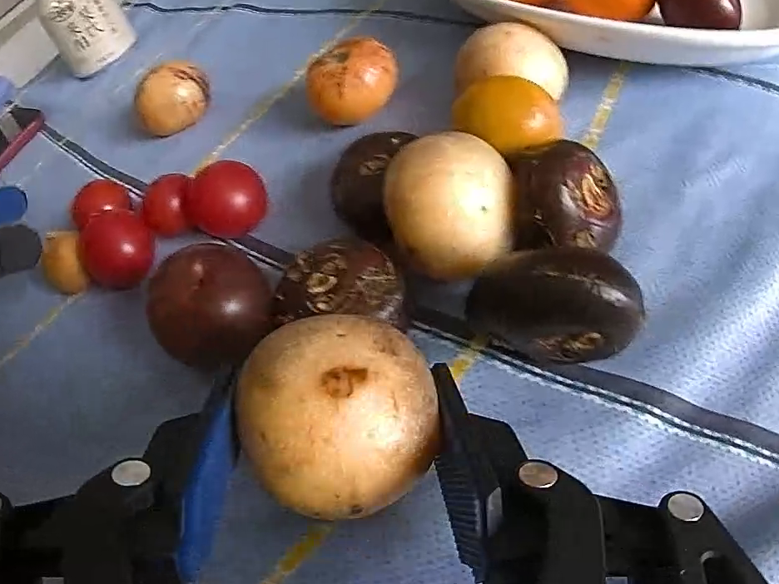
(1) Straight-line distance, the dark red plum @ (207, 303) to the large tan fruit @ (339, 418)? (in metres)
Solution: Approximately 0.066m.
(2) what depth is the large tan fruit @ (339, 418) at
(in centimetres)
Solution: Approximately 9.4cm.
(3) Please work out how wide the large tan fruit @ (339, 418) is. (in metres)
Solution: Approximately 0.042m.
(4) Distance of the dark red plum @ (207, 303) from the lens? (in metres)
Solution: Approximately 0.145m.
